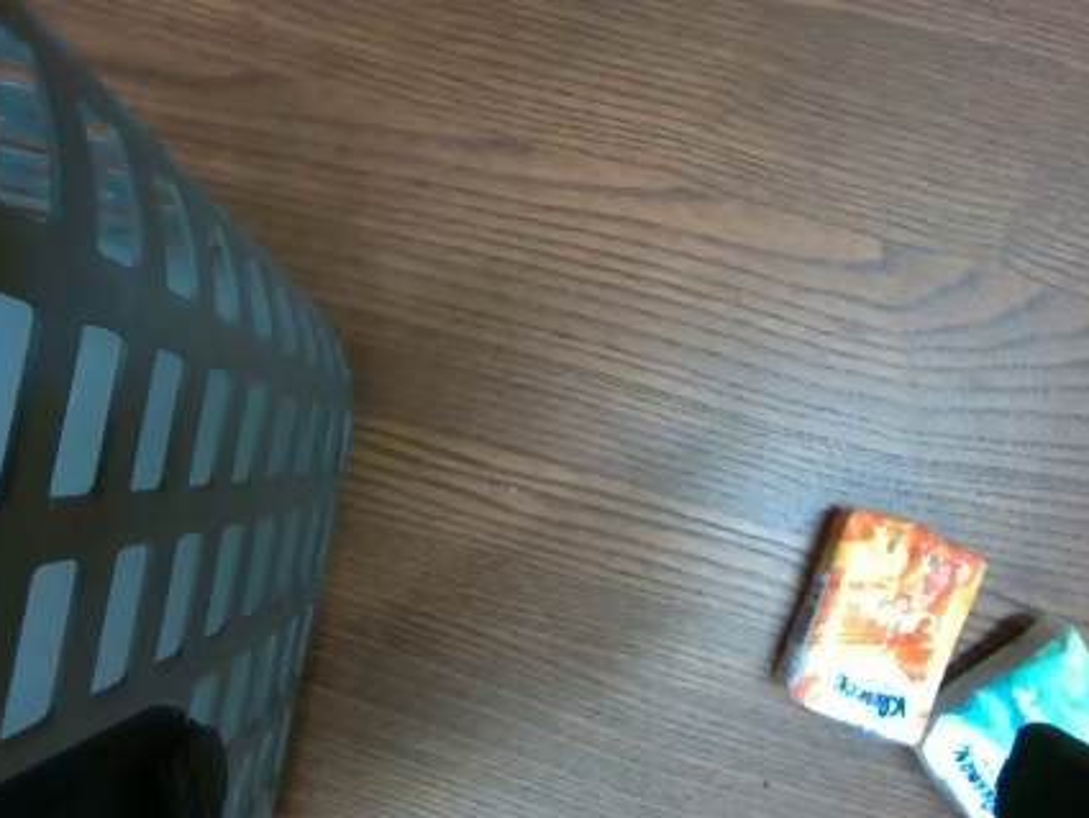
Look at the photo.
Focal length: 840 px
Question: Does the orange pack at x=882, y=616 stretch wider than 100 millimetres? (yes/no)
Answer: no

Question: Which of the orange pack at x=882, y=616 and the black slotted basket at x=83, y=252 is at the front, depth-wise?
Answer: That's the black slotted basket.

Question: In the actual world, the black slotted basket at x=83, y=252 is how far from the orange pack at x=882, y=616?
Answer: About 27.2 centimetres, straight-line.

